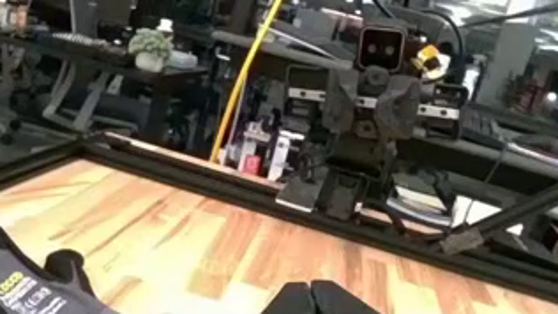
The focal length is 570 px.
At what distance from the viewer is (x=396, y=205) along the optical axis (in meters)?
0.854

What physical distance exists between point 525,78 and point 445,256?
3.213m

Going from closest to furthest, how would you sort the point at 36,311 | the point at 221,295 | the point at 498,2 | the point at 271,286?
the point at 36,311 → the point at 221,295 → the point at 271,286 → the point at 498,2

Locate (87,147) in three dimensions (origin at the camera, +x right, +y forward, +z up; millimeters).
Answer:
(-275, 808, 13)

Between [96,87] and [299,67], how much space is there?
8.347ft

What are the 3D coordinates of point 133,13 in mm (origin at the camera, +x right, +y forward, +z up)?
(-876, 3458, 854)

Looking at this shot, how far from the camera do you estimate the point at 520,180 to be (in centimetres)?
110.8

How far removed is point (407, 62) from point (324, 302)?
550 millimetres

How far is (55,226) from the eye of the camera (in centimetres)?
56.7

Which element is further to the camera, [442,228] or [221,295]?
[442,228]

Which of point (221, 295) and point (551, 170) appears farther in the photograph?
point (551, 170)

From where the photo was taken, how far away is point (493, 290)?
0.723m

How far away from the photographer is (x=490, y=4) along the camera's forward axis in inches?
142.32

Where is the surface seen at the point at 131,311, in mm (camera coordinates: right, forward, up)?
(-120, 448, -125)

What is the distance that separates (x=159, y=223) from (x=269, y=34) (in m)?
0.695

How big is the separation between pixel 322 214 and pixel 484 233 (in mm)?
209

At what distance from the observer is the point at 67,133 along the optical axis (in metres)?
3.220

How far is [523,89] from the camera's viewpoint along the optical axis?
3.646 metres

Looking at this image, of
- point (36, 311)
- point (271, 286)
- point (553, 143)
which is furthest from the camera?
point (553, 143)

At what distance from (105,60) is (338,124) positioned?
5.825ft

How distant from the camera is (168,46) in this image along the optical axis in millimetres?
2141

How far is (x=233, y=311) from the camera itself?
1.617 feet

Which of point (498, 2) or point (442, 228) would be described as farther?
point (498, 2)
